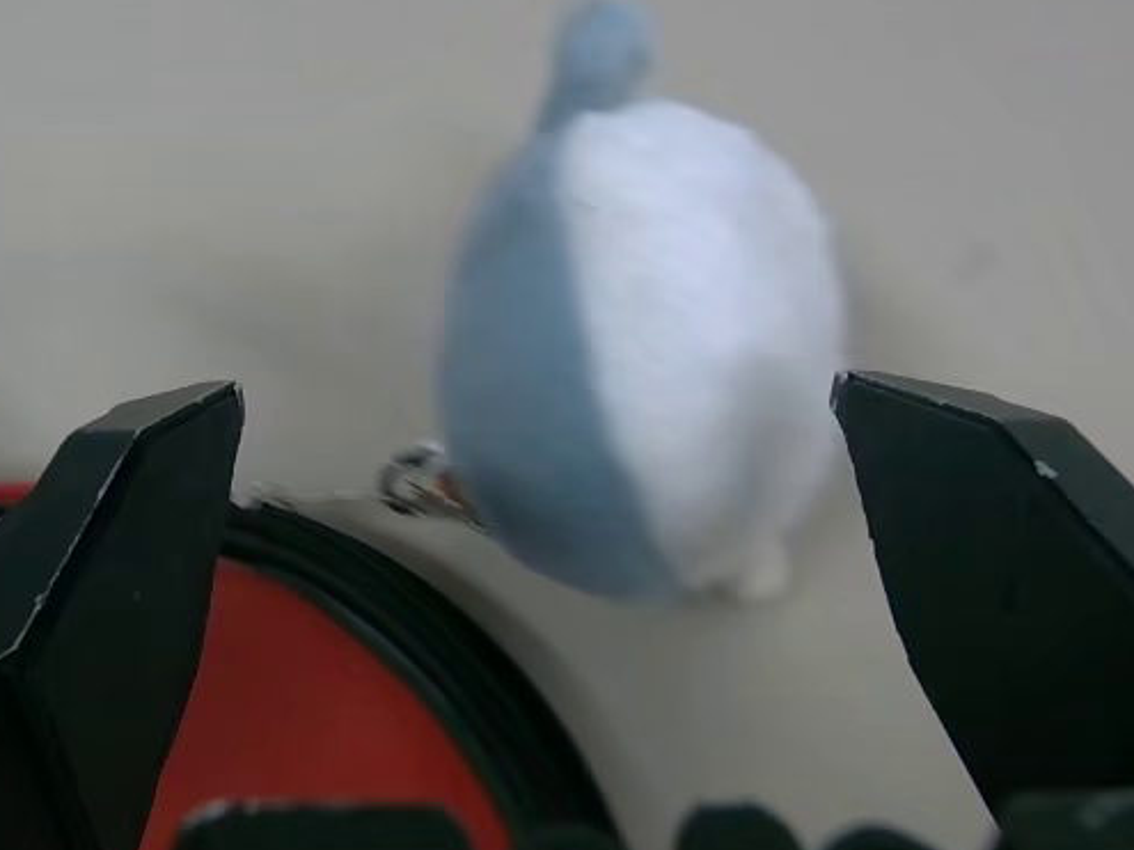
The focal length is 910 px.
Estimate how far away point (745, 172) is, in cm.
13.1
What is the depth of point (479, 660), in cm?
14.8
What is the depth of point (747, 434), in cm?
12.2
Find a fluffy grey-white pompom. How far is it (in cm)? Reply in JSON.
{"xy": [651, 349], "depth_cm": 11.6}
